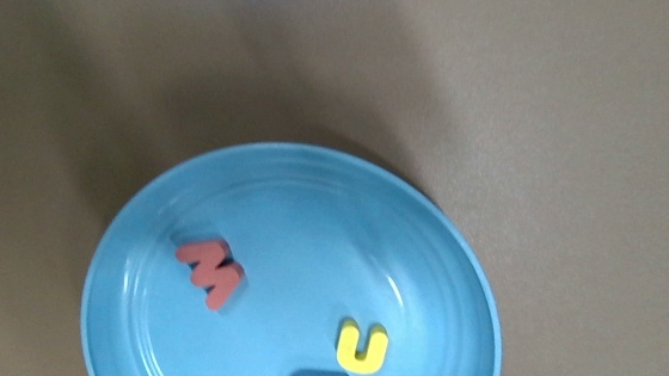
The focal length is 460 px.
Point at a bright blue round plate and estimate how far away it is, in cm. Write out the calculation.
Location: (333, 239)
Opposite edges: (83, 322), (497, 322)
Apparent span = 497 - 83 = 414 px
Actual span: about 19.1 cm
Distance = focal length * actual span / apparent span = 460 * 19.1 / 414 = 21.2 cm
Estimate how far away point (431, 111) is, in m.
0.21
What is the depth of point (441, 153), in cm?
21.0
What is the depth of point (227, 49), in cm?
20.8
